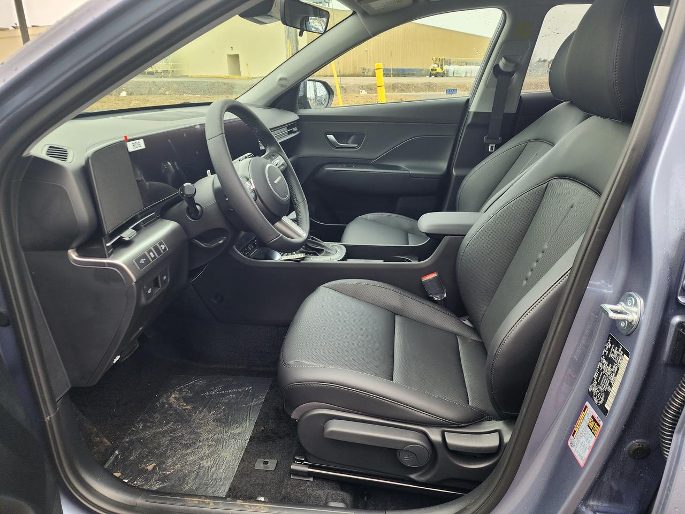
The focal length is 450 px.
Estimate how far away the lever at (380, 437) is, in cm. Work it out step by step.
Opposite edges: (325, 422), (431, 457)
Actual size: about 22.0 cm
Size in the image = sqrt((431 - 325)^2 + (457 - 422)^2) = 112 px
Depth = focal length * actual size / size in the image = 450 * 22.0 / 112 = 88.4 cm
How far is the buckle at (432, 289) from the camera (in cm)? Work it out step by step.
Opposite edges: (427, 274), (441, 301)
Actual size: about 8.6 cm
Size in the image = sqrt((441 - 427)^2 + (301 - 274)^2) = 30 px
Depth = focal length * actual size / size in the image = 450 * 8.6 / 30 = 129.0 cm
